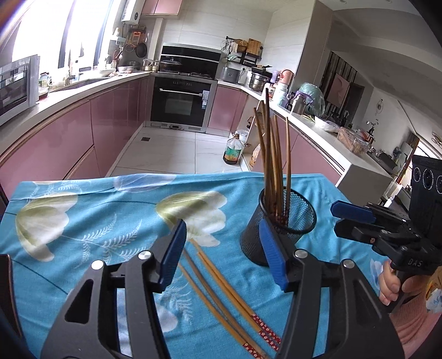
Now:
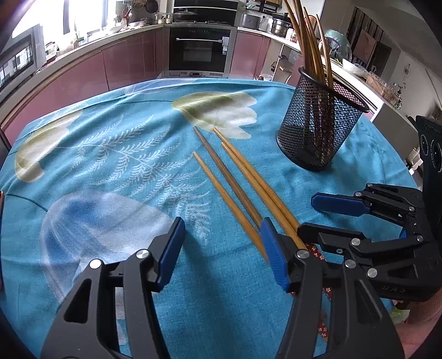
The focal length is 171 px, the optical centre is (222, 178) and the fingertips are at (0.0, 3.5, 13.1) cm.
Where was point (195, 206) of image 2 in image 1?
[181, 301]
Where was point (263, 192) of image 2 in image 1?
[226, 291]
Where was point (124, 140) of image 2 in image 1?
[122, 245]
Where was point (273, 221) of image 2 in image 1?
[233, 308]
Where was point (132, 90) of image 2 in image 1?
[120, 184]
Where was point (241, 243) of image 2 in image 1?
[212, 323]
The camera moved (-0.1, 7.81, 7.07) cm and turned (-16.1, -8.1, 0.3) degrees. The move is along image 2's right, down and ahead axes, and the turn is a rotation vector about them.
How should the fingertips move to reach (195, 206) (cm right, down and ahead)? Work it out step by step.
In image 1: (181, 301)
Lens distortion: too large to triangulate
Depth ≈ 13.7 cm
Right of the camera = (x - centre x) * depth / focal length = (195 - 222) * 13.7 / 171 = -2.2 cm
Down from the camera = (y - centre y) * depth / focal length = (206 - 178) * 13.7 / 171 = 2.2 cm
From the fingertips = (right, down, depth) - fingertips = (-2.2, 2.2, 13.7) - (0.0, 3.5, 13.1) = (-2.2, -1.3, 0.6) cm
Between the fingers? maybe
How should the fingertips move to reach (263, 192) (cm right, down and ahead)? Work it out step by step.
In image 1: (226, 291)
Lens distortion: too large to triangulate
Depth ≈ 15.0 cm
Right of the camera = (x - centre x) * depth / focal length = (263 - 222) * 15.0 / 171 = 3.6 cm
Down from the camera = (y - centre y) * depth / focal length = (192 - 178) * 15.0 / 171 = 1.2 cm
From the fingertips = (right, down, depth) - fingertips = (3.6, 1.2, 15.0) - (0.0, 3.5, 13.1) = (3.6, -2.3, 1.9) cm
Between the fingers? no
